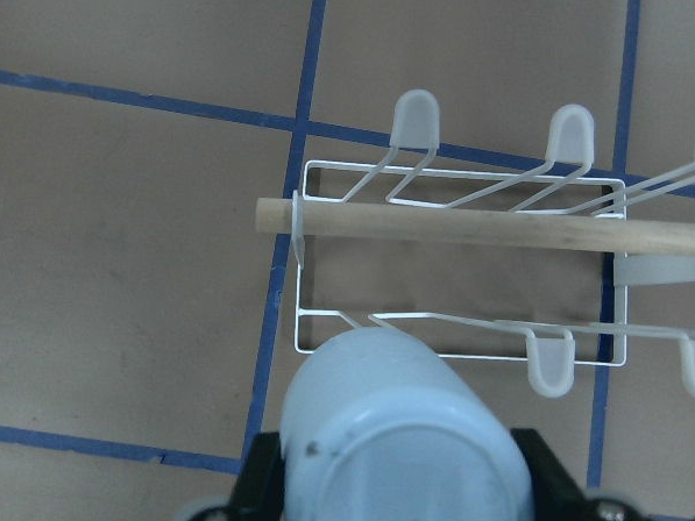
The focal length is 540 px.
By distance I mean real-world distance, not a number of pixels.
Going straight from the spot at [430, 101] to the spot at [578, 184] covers 21.6cm.
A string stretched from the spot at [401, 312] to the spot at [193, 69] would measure 22.7cm.
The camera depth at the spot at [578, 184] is 39.4cm.
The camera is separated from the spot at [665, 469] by 37.8cm.
